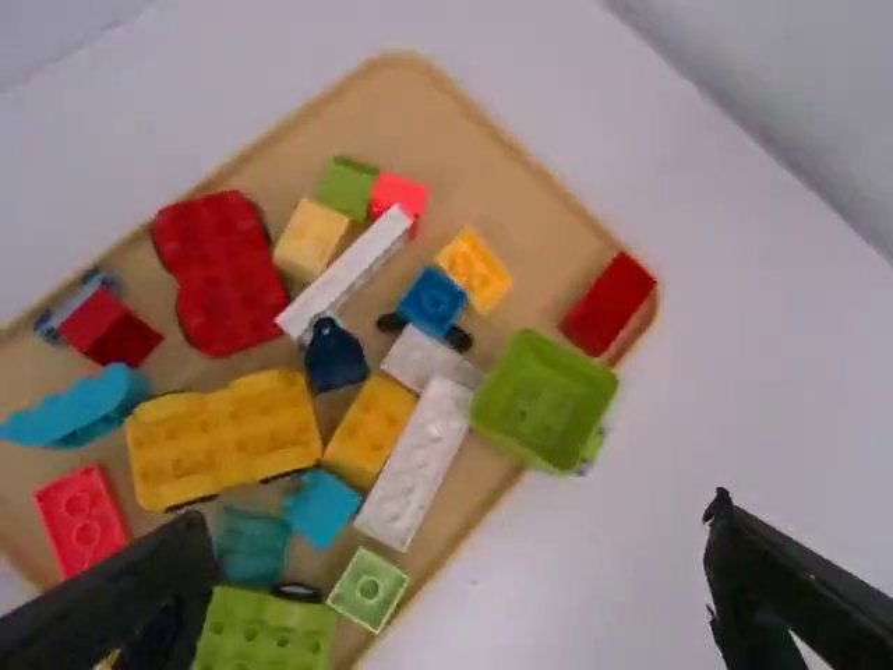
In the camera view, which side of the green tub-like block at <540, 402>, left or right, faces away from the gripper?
right
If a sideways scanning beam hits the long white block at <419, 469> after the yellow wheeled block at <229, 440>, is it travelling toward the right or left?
right
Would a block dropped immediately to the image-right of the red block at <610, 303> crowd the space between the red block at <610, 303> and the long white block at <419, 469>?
no
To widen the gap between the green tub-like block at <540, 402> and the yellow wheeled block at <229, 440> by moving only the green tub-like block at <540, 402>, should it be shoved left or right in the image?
right
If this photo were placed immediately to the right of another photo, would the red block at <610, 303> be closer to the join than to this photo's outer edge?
no
